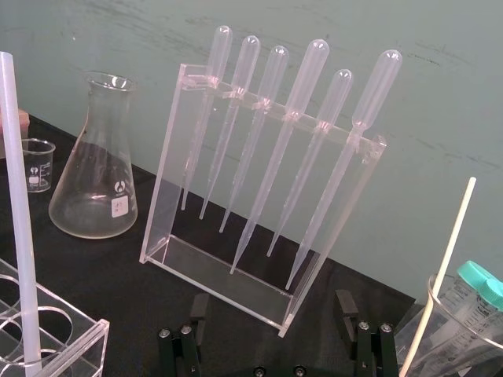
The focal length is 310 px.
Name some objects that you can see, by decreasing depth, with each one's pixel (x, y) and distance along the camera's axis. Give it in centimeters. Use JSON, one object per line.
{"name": "pink box", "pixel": [23, 118], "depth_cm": 37.5}
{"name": "clear pipette rack", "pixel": [174, 238], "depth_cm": 34.3}
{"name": "small glass beaker", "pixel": [38, 154], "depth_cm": 32.5}
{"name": "glass Erlenmeyer flask", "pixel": [94, 196], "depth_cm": 29.4}
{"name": "plastic transfer pipette", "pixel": [221, 46], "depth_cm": 22.5}
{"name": "plastic transfer pipette", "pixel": [249, 53], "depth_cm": 21.9}
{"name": "white plastic tube", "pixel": [352, 143], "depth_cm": 21.8}
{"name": "small glass beaker", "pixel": [466, 347], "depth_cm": 21.6}
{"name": "plastic transfer pipette", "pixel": [277, 63], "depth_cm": 21.1}
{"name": "plastic transfer pipette", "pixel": [340, 86], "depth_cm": 20.3}
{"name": "plastic transfer pipette", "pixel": [313, 60], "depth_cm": 20.0}
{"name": "plastic transfer pipette", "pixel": [384, 73], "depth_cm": 19.7}
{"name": "white plastic tube", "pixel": [9, 107], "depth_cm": 13.7}

